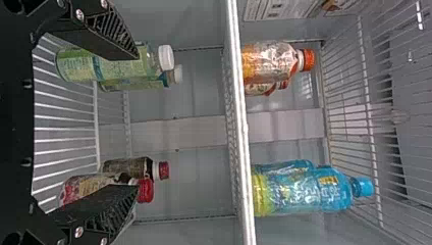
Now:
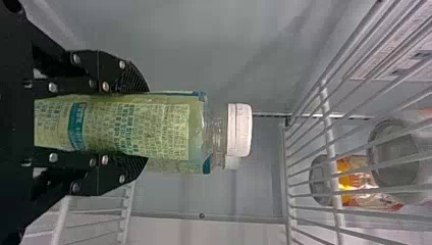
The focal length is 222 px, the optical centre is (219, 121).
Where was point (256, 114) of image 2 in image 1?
[201, 48]
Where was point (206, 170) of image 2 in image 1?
[165, 84]
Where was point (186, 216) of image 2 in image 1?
[165, 119]
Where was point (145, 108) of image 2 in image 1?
hidden
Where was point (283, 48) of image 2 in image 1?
[197, 9]
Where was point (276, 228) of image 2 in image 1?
[220, 118]
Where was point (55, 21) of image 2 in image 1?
hidden
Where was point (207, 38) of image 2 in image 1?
[151, 9]
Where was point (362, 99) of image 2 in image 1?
[263, 31]
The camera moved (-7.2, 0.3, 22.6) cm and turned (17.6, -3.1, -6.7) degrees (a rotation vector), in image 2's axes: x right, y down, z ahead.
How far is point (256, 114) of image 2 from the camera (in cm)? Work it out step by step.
In image 1: (201, 48)
Lens distortion: small
With the camera's turn undone = (201, 48) rotated by (-17.6, 3.1, 6.7) degrees = (218, 118)
Parallax in x = 218 − 256 = -38 px
Pixels from centre = 218 − 219 = -1 px
Depth = (focal length × move right − pixels from centre × move ahead) / parallax = (222 × (-7.2) − (-1) × 22.6) / (-38) = (-1598.4 − (-22.6)) / (-38) = -1575.8 / (-38) = 41.5 cm
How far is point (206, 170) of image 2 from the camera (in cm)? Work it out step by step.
In image 1: (165, 84)
Lens distortion: small
With the camera's turn undone = (165, 84) rotated by (-17.6, 3.1, 6.7) degrees = (179, 147)
Parallax in x = 179 − 206 = -27 px
Pixels from centre = 179 − 219 = -40 px
Depth = (focal length × move right − pixels from centre × move ahead) / parallax = (222 × (-7.2) − (-40) × 22.6) / (-27) = (-1598.4 − (-904)) / (-27) = -694.4 / (-27) = 25.7 cm
